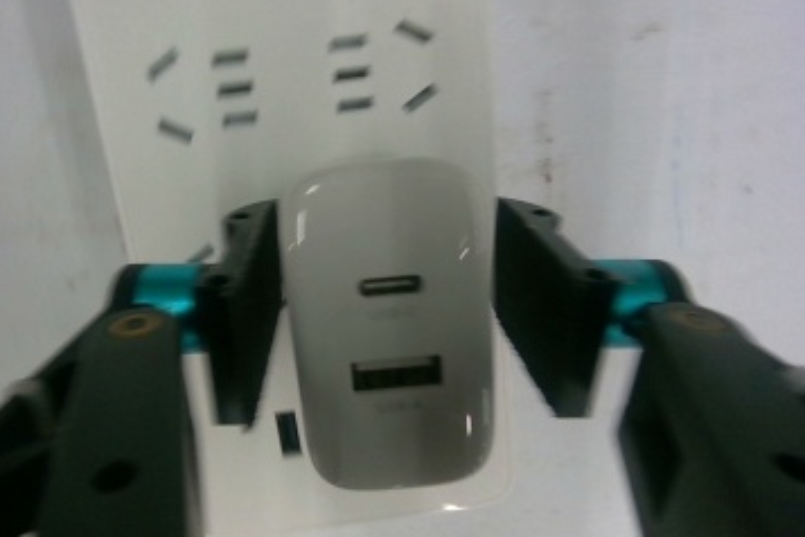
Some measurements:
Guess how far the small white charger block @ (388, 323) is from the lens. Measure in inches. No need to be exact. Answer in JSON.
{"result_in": 3}
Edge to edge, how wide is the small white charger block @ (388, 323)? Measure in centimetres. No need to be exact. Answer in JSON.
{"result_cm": 3}
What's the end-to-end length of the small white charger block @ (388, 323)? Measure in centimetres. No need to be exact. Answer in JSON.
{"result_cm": 6}
